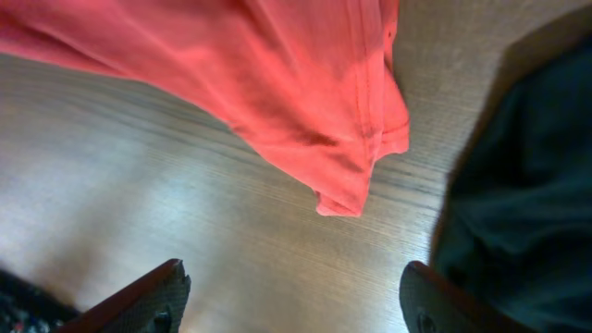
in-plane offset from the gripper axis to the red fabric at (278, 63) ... Left 1 cm, up 5 cm
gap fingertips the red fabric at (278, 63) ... 13 cm
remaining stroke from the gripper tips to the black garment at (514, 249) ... 6 cm
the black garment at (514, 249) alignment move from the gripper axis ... Right 12 cm, down 4 cm
